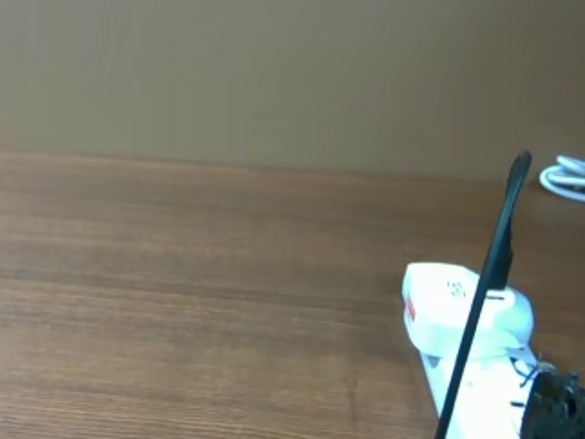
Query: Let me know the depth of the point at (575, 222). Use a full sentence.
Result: In this image, the depth of the point at (575, 222) is roughly 592 mm.
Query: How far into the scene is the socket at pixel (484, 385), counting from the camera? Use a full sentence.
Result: The socket at pixel (484, 385) appears at a camera distance of 341 mm.
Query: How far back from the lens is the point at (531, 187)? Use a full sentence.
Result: Looking through the camera, the point at (531, 187) is about 654 mm away.
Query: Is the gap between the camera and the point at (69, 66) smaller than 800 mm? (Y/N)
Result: Y
